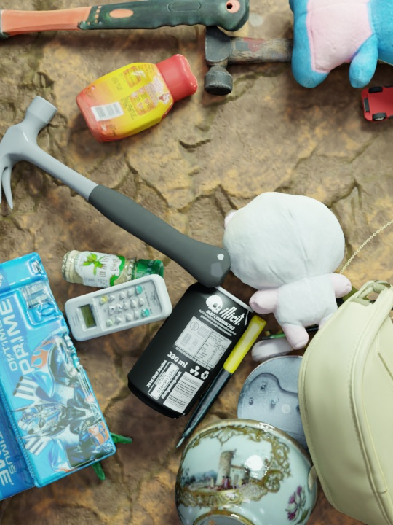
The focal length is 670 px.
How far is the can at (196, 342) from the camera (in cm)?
74.2
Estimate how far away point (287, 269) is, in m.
0.687
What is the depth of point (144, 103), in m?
0.746
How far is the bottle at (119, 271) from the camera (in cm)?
76.2
